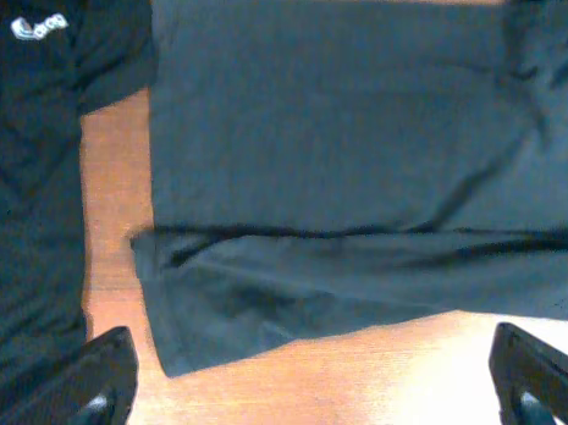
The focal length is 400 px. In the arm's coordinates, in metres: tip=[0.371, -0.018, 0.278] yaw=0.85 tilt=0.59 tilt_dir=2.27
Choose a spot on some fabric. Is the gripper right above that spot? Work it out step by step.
Fabric: pixel (12, 87)
Going straight down, the gripper lands at: (283, 280)
Offset right in the image ≈ -0.245 m
Offset up in the image ≈ 0.170 m
Image right, in the arm's axes = (cos(yaw), sin(yaw)) = (cos(0.85), sin(0.85)) = (0.660, 0.751)
Image up, in the arm's axes = (-sin(yaw), cos(yaw)) = (-0.751, 0.660)
Move = offset right × image right + offset up × image up = -0.245 × (0.660, 0.751) + 0.170 × (-0.751, 0.660) = (-0.289, -0.072) m
Target = tip + move = (0.371, -0.018) + (-0.289, -0.072) = (0.082, -0.090) m
Distance to move = √((-0.289)² + (-0.072)²) = 0.298 m
Lined up (within 0.02 m)? 0.298 ≥ 0.02, so no
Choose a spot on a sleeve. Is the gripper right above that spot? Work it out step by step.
Sleeve: pixel (112, 48)
Going straight down, the gripper lands at: (283, 280)
Offset right in the image ≈ -0.163 m
Offset up in the image ≈ 0.213 m
Image right, in the arm's axes = (cos(yaw), sin(yaw)) = (cos(0.85), sin(0.85)) = (0.660, 0.751)
Image up, in the arm's axes = (-sin(yaw), cos(yaw)) = (-0.751, 0.660)
Move = offset right × image right + offset up × image up = -0.163 × (0.660, 0.751) + 0.213 × (-0.751, 0.660) = (-0.268, 0.018) m
Target = tip + move = (0.371, -0.018) + (-0.268, 0.018) = (0.103, 0.000) m
Distance to move = √((-0.268)² + 0.018²) = 0.269 m
Lined up (within 0.02 m)? 0.269 ≥ 0.02, so no
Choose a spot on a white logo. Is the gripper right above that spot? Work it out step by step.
White logo: pixel (26, 33)
Going straight down, the gripper lands at: (283, 280)
Offset right in the image ≈ -0.239 m
Offset up in the image ≈ 0.222 m
Image right, in the arm's axes = (cos(yaw), sin(yaw)) = (cos(0.85), sin(0.85)) = (0.660, 0.751)
Image up, in the arm's axes = (-sin(yaw), cos(yaw)) = (-0.751, 0.660)
Move = offset right × image right + offset up × image up = -0.239 × (0.660, 0.751) + 0.222 × (-0.751, 0.660) = (-0.324, -0.033) m
Target = tip + move = (0.371, -0.018) + (-0.324, -0.033) = (0.047, -0.051) m
Distance to move = √((-0.324)² + (-0.033)²) = 0.326 m
Lined up (within 0.02 m)? 0.326 ≥ 0.02, so no
